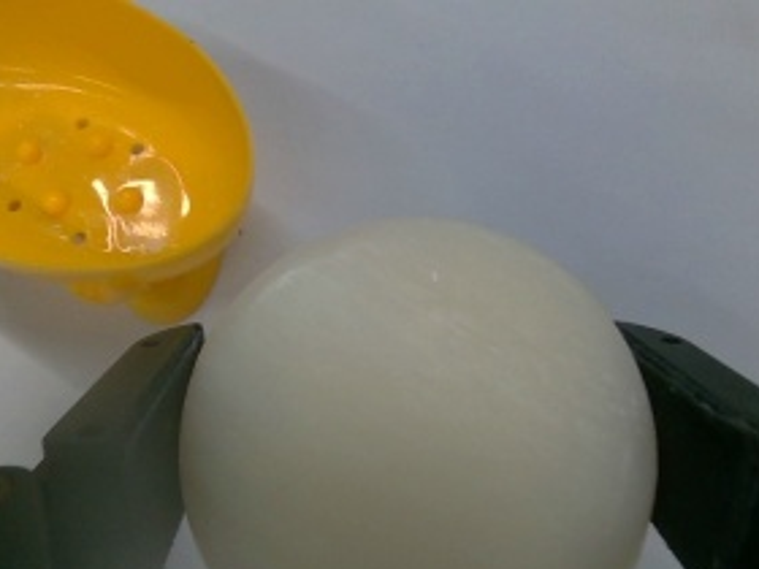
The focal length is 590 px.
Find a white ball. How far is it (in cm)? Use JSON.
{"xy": [418, 440], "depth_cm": 7.3}
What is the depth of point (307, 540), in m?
0.07
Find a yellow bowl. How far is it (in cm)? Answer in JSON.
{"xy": [31, 120], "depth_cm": 17.1}
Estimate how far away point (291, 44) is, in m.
0.21
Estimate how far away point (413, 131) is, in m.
0.20
